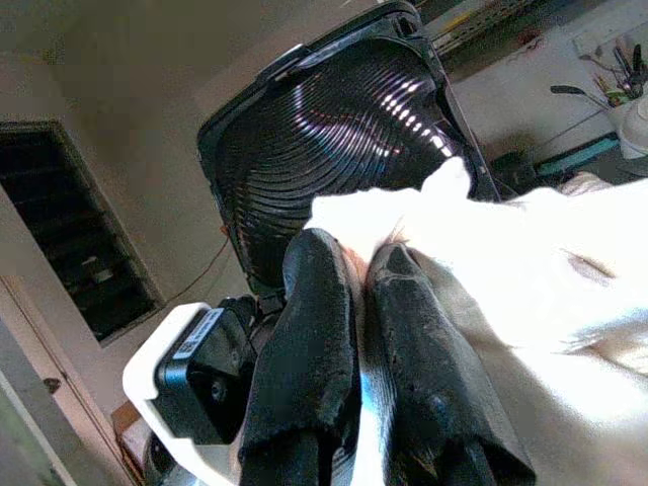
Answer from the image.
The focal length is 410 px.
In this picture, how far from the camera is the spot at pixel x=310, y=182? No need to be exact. approx. 27 in
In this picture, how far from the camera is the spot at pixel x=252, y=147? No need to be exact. approx. 29 in
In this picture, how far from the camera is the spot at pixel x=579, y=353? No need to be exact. approx. 3 in
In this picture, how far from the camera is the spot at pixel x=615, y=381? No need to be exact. approx. 3 in
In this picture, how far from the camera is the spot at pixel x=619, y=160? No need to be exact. approx. 46 in
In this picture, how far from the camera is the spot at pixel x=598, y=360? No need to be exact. approx. 3 in
